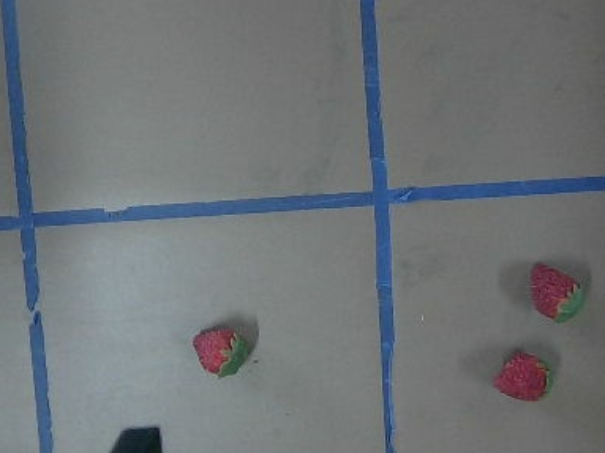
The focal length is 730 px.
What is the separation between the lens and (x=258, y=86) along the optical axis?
1.612 feet

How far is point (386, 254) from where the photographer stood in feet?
1.65

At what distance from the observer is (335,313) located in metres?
0.51

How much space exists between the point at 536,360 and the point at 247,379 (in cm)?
19.7

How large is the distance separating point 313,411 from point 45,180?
9.62 inches

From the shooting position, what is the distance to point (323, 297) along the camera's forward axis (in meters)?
0.51

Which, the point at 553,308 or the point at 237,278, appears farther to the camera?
the point at 237,278

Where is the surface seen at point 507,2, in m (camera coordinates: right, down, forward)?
(0.137, -0.149, 0.476)

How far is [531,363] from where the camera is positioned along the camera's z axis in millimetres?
486

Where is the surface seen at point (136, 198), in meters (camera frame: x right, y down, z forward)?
(-0.113, -0.020, 0.506)

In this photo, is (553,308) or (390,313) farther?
(390,313)

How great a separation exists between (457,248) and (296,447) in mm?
179

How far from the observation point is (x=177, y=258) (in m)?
0.51

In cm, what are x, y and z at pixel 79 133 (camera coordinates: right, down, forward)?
(-15.1, -6.4, 50.1)

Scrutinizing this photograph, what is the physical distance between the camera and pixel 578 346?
50.8cm

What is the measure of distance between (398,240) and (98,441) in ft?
0.83

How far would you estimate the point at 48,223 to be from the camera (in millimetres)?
510

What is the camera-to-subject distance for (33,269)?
1.690 feet

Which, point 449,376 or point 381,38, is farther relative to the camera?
point 449,376

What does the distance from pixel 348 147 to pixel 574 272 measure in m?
0.18

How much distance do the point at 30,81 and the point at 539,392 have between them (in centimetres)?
39.8
